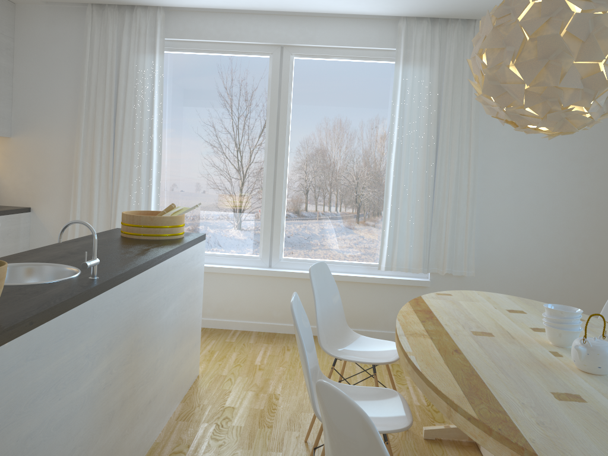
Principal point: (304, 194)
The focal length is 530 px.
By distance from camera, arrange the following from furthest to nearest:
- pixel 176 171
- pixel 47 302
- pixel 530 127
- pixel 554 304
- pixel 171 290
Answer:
1. pixel 176 171
2. pixel 171 290
3. pixel 554 304
4. pixel 530 127
5. pixel 47 302

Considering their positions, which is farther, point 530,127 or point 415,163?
point 415,163

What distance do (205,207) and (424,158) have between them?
1923 millimetres

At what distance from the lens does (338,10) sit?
4.23 meters

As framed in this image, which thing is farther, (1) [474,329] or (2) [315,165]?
(2) [315,165]

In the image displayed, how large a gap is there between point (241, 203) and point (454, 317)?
2.45 meters

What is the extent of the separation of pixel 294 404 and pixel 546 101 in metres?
2.23

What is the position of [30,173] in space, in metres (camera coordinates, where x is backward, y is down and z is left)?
(-4.59, -0.18, 2.39)

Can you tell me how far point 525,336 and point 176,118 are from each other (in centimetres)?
336

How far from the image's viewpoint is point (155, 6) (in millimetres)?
4428

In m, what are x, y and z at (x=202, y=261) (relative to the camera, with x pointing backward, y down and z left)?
(-3.44, 0.44, 0.66)

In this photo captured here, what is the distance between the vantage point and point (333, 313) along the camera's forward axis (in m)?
2.97

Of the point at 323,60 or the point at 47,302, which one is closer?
the point at 47,302

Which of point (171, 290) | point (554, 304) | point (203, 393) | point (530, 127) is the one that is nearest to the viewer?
point (530, 127)

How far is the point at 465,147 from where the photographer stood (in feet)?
14.2

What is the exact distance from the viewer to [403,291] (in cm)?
446

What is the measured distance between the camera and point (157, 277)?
2525mm

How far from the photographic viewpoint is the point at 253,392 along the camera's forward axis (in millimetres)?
3284

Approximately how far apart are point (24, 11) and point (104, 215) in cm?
190

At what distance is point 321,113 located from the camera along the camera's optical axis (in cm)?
453

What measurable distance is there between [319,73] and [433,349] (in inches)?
117

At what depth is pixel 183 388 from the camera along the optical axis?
315cm

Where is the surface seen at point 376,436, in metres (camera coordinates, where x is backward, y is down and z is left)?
(-1.08, 0.50, -0.15)
